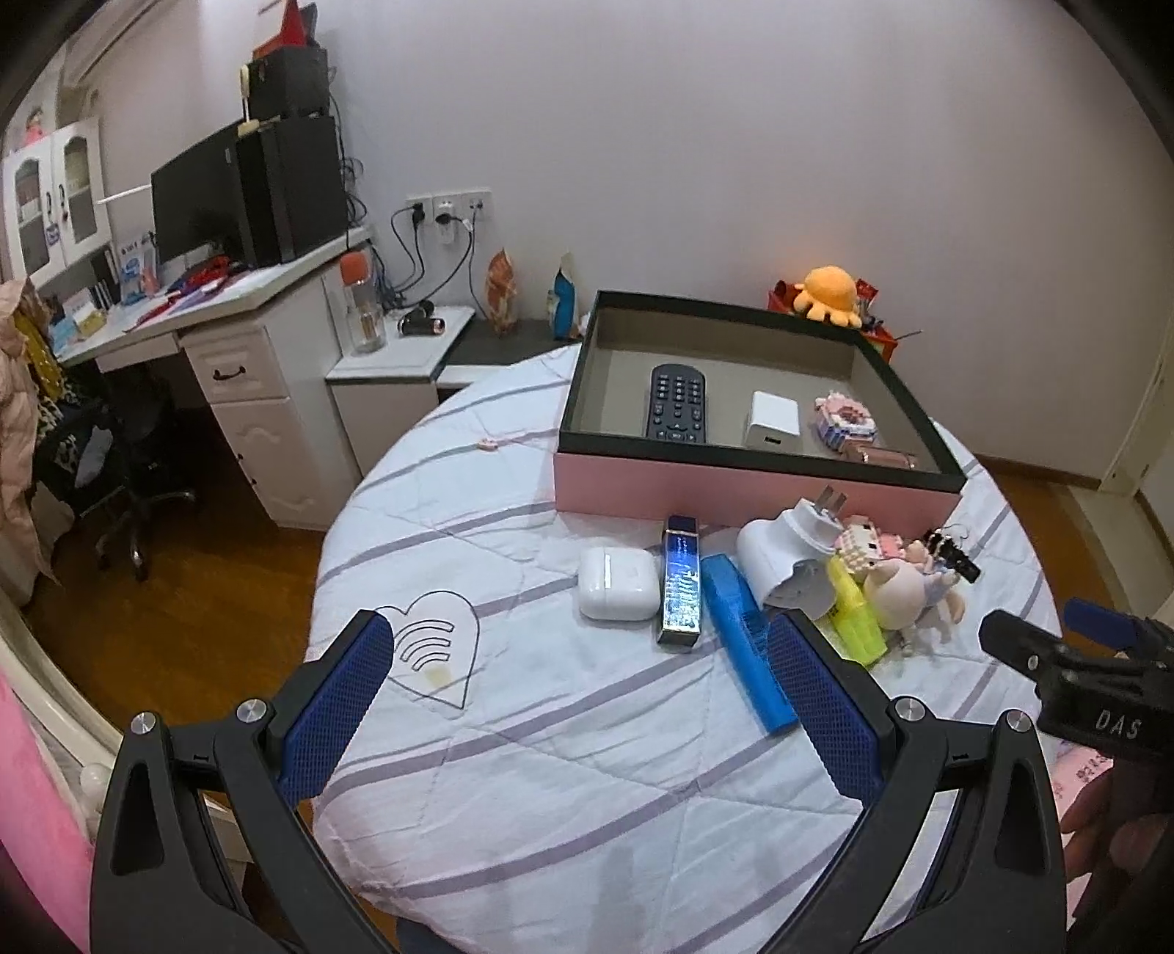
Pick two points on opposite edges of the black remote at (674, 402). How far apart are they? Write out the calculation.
True size ≈ 4.5 cm
Edges: (647, 400), (705, 405)
Size in pixels = √((705 − 647)² + (405 − 400)²) = 58 px
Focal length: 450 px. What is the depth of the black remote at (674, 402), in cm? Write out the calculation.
Depth = focal length × true size / size in pixels = 450 × 4.5 / 58 = 34.9 cm
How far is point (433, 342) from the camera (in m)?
1.056
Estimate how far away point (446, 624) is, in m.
0.217
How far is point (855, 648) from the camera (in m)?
0.194
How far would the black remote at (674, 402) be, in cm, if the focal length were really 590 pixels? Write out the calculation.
Depth = focal length × true size / size in pixels = 590 × 4.5 / 58 = 45.8 cm
